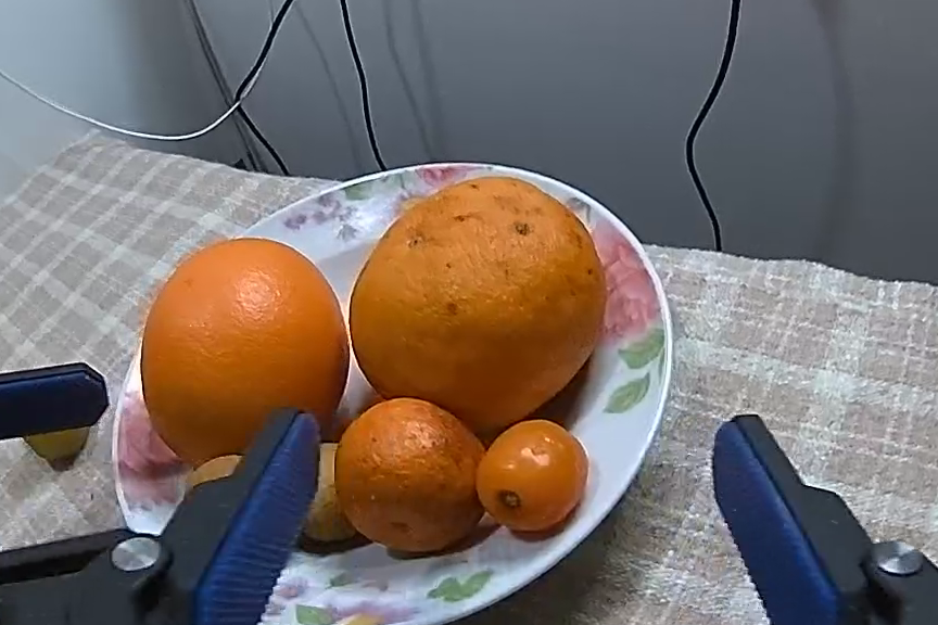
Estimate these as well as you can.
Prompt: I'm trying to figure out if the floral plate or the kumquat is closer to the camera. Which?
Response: The kumquat

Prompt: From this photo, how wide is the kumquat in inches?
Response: Approx. 1.0 inches

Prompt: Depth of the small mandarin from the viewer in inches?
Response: Approx. 5.6 inches

